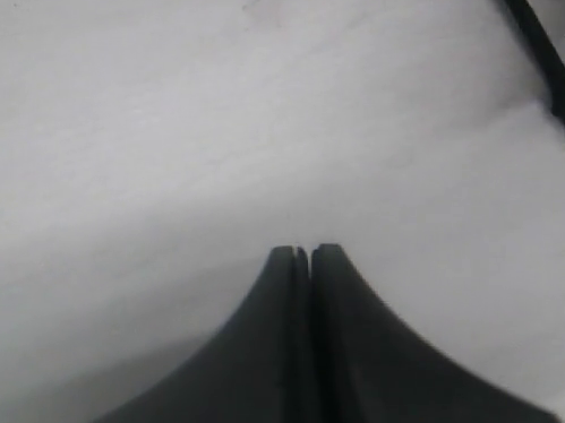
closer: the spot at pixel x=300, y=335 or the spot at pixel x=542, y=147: the spot at pixel x=300, y=335
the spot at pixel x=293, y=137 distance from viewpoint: 20.0cm
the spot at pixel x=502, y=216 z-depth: 21.2cm
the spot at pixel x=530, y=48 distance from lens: 21.3cm
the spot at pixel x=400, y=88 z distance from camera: 20.5cm
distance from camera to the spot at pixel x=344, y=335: 8.1cm
